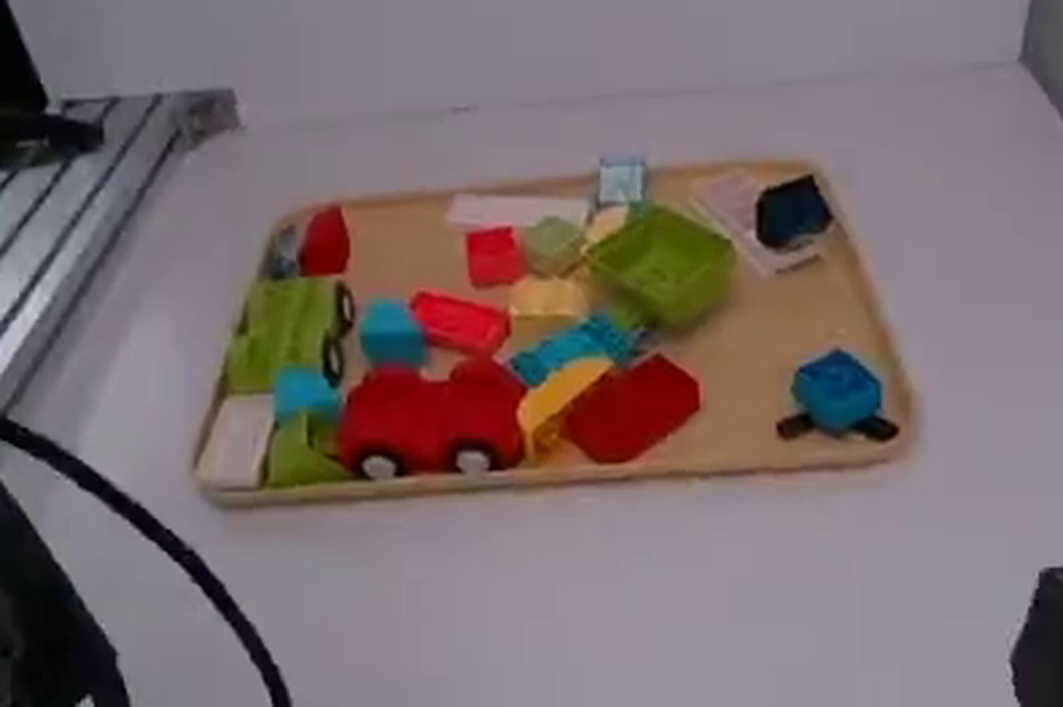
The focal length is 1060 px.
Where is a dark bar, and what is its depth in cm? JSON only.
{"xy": [873, 428], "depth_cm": 52.2}
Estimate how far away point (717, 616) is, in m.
0.459
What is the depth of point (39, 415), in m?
0.622
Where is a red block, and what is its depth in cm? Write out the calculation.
Position in the image: (633, 409)
Opposite edges: (582, 451), (683, 370)
Size in the image = √((683 − 582)² + (451 − 370)²) = 129 px
Real size ≈ 6.7 cm
Depth = focal length × real size ÷ size in the image = 1060 × 6.7 ÷ 129 = 55.1 cm
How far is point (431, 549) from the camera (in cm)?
50.8
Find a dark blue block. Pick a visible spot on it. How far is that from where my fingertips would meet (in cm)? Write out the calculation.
Where the fingertips would meet: at (522, 633), depth ≈ 9.5 cm
Dark blue block: at (792, 211), depth ≈ 60.8 cm
Forward = object depth − fingertip depth = 60.8 − 9.5 = 51.3 cm
Right of the fingertips ≈ 15.9 cm
Down from the fingertips ≈ -5.5 cm
Straight-line distance = √(forward² + right² + down²) = √(51.3² + 15.9² + (-5.5)²) = 54.0 cm
